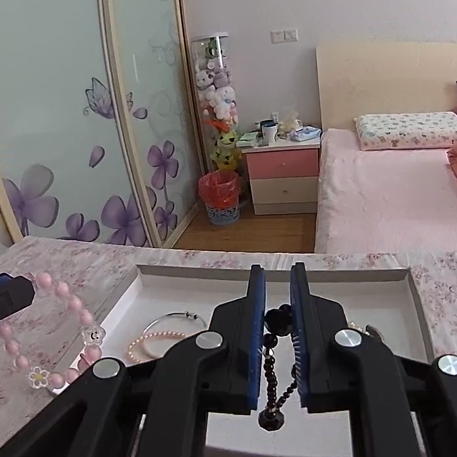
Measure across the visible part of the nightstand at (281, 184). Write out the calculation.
True size ≈ 46.8 cm
Edge pixels: (280, 139), (283, 213)
Size in pixels = sqrt((283 - 280)^2 + (213 - 139)^2) = 74 px
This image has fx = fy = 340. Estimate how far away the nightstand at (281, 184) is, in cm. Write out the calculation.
Distance = focal length * true size / size in pixels = 340 * 46.8 / 74 = 215.0 cm
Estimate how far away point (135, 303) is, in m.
0.364
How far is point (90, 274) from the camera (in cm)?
43.2
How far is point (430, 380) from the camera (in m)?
0.064
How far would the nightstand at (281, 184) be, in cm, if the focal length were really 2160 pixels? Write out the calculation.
Distance = focal length * true size / size in pixels = 2160 * 46.8 / 74 = 1366.1 cm
